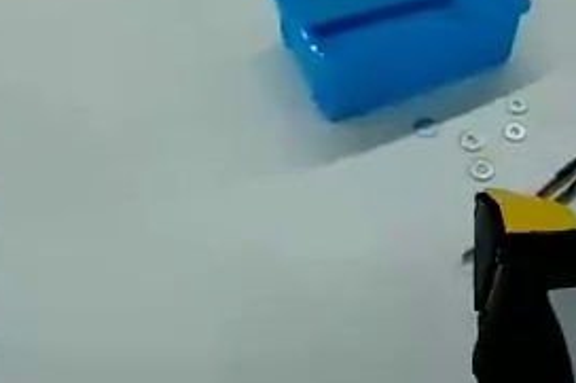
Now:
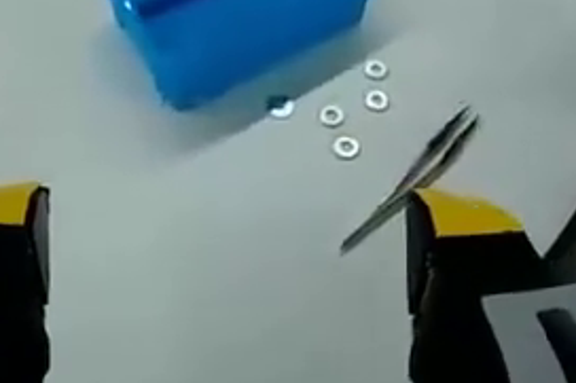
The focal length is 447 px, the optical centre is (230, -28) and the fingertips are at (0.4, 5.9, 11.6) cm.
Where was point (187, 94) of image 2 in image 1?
[343, 109]
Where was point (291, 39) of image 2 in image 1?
[443, 67]
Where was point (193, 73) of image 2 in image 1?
[351, 90]
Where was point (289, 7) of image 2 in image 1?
[443, 41]
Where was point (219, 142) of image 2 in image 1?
[367, 155]
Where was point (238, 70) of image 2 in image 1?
[392, 92]
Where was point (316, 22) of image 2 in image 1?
[466, 55]
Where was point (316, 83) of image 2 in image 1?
[461, 111]
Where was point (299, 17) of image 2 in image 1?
[451, 50]
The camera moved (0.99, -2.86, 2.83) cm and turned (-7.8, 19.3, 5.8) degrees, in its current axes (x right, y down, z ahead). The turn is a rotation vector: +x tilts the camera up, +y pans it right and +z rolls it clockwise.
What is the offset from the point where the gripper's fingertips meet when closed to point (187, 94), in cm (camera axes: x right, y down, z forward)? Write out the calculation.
In image 1: (343, 109)
Lens distortion: small
With the camera's turn undone = (343, 109) rotated by (7.8, -19.3, -5.8) degrees = (198, 37)
Parallax in y = 37 - 94 = -57 px
Pixels from centre = 37 - (-28) = 65 px
Depth = (focal length × move down - pixels from centre × move ahead) / parallax = (447 × (-2.86) - 65 × 2.83) / (-57) = (-1278.42 - 183.95) / (-57) = -1462.37 / (-57) = 25.7 cm
Right of the camera ≈ -2.5 cm
Down from the camera ≈ 7.2 cm
Offset = (right, down, depth) - fingertips = (-2.5, 7.2, 25.7) - (0.4, 5.9, 11.6) = (-2.9, 1.3, 14.1) cm
Between the fingers? no
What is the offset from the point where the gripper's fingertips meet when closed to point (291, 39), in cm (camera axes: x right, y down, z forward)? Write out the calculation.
In image 1: (443, 67)
Lens distortion: too large to triangulate
Estimated depth ≈ 28.4 cm
Right of the camera = (x - centre x) × depth / focal length = (291 - 230) × 28.4 / 447 = 3.9 cm
Down from the camera = (y - centre y) × depth / focal length = (39 - (-28)) × 28.4 / 447 = 4.3 cm
Offset = (right, down, depth) - fingertips = (3.9, 4.3, 28.4) - (0.4, 5.9, 11.6) = (3.5, -1.6, 16.8) cm
Between the fingers? no
